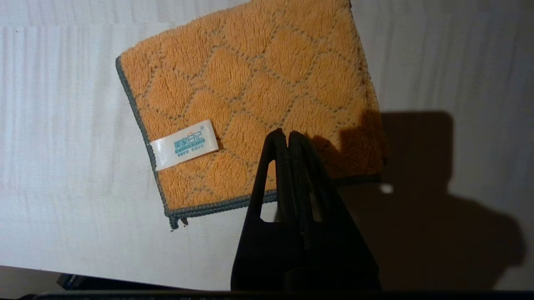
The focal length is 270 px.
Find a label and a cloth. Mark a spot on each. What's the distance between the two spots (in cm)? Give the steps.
Label: pixel (184, 144), depth ~ 19.0 cm
Cloth: pixel (250, 92), depth ~ 18.0 cm
Offset across the image ~ 5.8 cm
Depth offset = 19.0 - 18.0 = 1.0 cm
Straight-line distance = sqrt(offset across the image**2 + depth offset**2) = sqrt(5.8**2 + 1.0**2) = 5.9 cm
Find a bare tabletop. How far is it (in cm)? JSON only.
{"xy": [62, 124], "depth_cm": 22.4}
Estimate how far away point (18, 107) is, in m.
0.229
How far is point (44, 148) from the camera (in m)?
0.228
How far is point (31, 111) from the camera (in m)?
0.227
